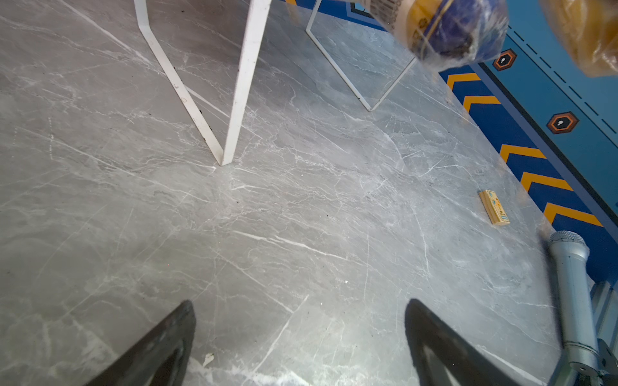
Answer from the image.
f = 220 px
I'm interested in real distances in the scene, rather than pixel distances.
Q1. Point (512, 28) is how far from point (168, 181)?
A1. 82.2 cm

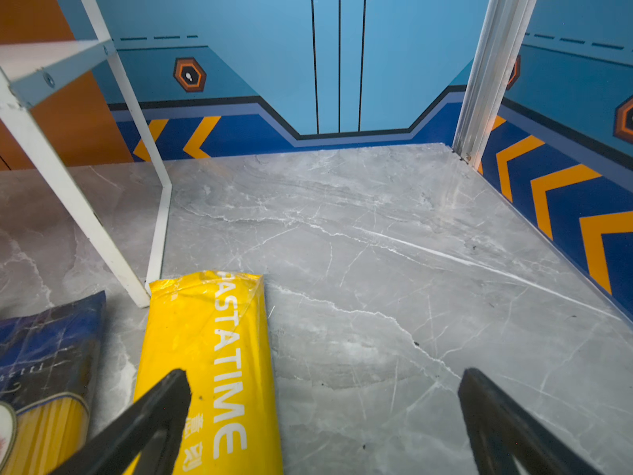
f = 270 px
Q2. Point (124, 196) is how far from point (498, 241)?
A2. 46.3 cm

